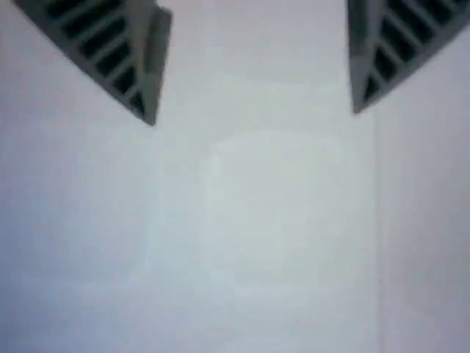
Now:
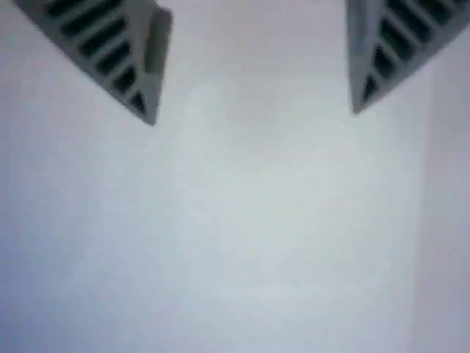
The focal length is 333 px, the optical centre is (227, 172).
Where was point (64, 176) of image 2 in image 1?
[113, 160]
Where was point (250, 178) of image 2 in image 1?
[245, 160]
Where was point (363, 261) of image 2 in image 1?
[318, 214]
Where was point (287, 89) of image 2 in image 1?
[273, 91]
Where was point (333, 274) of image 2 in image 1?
[299, 222]
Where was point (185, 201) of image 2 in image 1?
[201, 178]
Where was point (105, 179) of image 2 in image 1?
[143, 163]
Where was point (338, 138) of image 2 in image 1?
[308, 130]
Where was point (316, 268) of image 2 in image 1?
[288, 219]
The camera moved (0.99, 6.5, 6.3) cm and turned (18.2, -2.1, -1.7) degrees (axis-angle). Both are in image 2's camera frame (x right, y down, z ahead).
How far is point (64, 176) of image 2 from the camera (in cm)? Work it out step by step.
Same point in image 1: (113, 160)
Lens distortion: small
Without the rotation = (113, 160) rotated by (-18.2, 2.1, 1.7) degrees = (121, 264)
Parallax in y = 264 - 176 = 88 px
Pixels from centre = 264 - 172 = 92 px
Depth = (focal length × move down - pixels from centre × move ahead) / parallax = (333 × 6.5 - 92 × 6.3) / 88 = (2164.5 - 579.6) / 88 = 1584.9 / 88 = 18.0 cm
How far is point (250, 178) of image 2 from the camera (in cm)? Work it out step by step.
Same point in image 1: (245, 160)
Lens distortion: small
Without the rotation = (245, 160) rotated by (-18.2, 2.1, 1.7) degrees = (257, 269)
Parallax in y = 269 - 178 = 91 px
Pixels from centre = 269 - 172 = 97 px
Depth = (focal length × move down - pixels from centre × move ahead) / parallax = (333 × 6.5 - 97 × 6.3) / 91 = (2164.5 - 611.1) / 91 = 1553.4 / 91 = 17.1 cm
